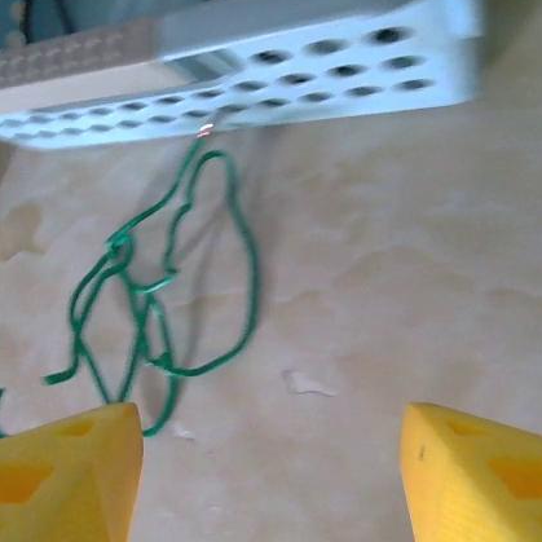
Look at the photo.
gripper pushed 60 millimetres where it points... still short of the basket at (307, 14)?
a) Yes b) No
b
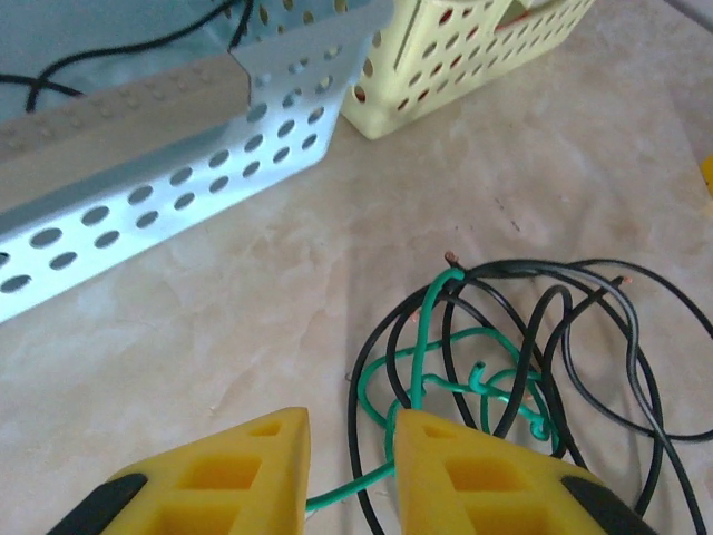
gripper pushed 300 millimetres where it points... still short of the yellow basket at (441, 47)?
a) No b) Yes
a
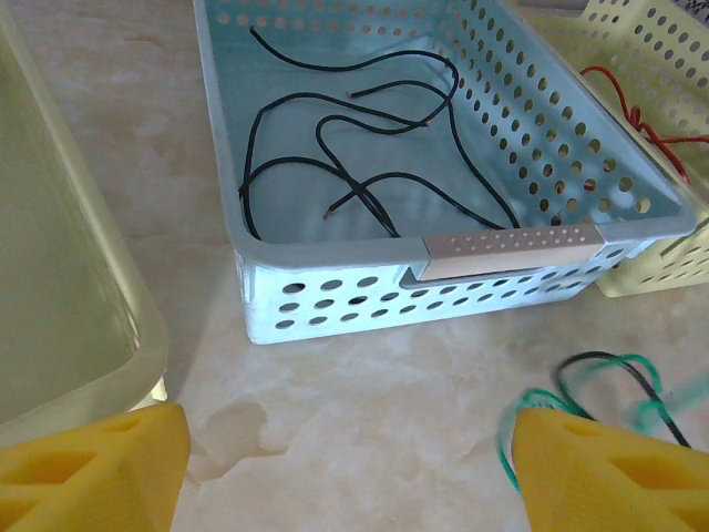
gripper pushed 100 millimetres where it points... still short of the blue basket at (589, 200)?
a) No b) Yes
b
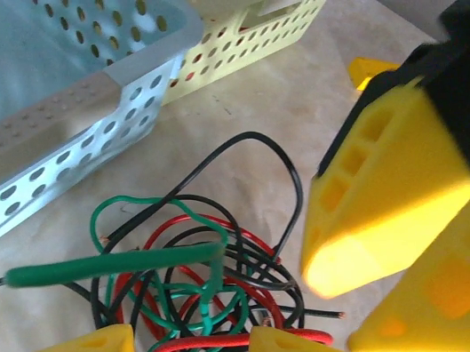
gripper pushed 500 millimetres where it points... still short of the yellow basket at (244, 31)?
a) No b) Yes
a
